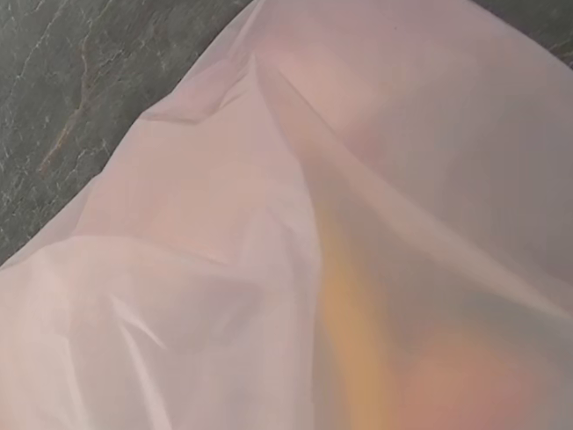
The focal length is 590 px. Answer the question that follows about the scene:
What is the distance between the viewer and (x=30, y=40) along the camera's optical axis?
45.3cm

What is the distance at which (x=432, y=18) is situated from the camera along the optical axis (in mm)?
283

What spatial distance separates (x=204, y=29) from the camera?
1.167 feet

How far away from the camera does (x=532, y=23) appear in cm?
27.0

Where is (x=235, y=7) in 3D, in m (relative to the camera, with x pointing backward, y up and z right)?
(-0.343, 0.105, -0.031)

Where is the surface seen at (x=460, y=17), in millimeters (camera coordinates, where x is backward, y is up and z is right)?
(-281, 73, 63)

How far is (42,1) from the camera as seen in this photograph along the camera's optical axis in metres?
0.444

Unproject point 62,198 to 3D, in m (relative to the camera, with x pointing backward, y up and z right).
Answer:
(-0.423, 0.014, -0.166)

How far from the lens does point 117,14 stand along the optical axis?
39.6 cm

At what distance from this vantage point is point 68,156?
42.2 centimetres

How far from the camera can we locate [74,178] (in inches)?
16.37

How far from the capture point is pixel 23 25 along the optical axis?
18.10 inches
